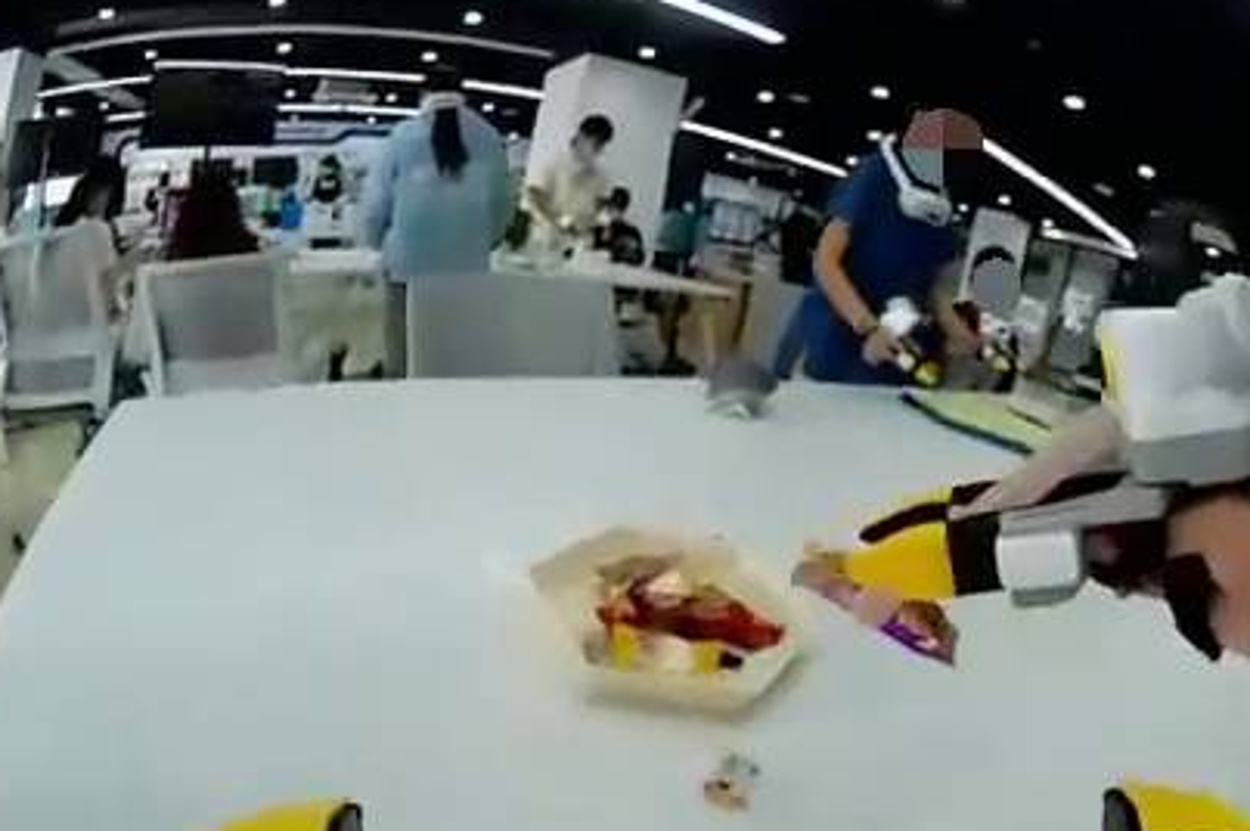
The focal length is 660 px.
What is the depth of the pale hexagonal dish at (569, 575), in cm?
48.4
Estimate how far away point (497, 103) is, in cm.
563.0
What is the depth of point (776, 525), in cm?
70.8
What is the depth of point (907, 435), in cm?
118.7
